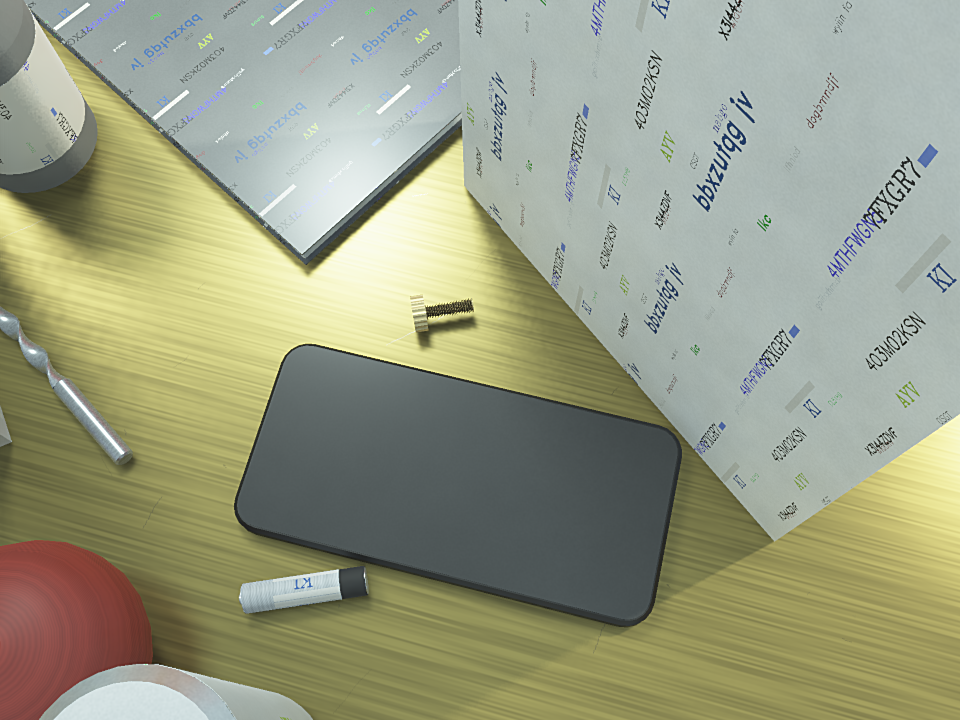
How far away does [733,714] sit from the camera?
354 millimetres

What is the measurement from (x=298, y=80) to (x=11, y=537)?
0.706ft

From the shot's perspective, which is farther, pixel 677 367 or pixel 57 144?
pixel 57 144

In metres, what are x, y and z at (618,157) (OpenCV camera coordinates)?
(0.040, -0.058, 0.294)

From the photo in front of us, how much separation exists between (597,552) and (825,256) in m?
0.164

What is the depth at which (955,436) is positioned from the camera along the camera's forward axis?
0.389 m

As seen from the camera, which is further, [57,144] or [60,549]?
[57,144]

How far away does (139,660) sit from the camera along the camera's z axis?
323mm

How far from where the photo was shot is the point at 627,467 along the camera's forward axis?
0.377 m

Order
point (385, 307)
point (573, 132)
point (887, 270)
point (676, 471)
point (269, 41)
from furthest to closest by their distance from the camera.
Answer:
point (269, 41), point (385, 307), point (676, 471), point (573, 132), point (887, 270)

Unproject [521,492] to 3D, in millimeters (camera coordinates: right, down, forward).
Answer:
(15, 48, 374)

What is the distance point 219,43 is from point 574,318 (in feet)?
0.640

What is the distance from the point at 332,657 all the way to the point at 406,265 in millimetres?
155

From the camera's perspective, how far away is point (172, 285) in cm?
41.2

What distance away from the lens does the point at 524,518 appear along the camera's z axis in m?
0.370

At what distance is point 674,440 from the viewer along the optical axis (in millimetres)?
381

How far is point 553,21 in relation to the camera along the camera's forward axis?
277 mm
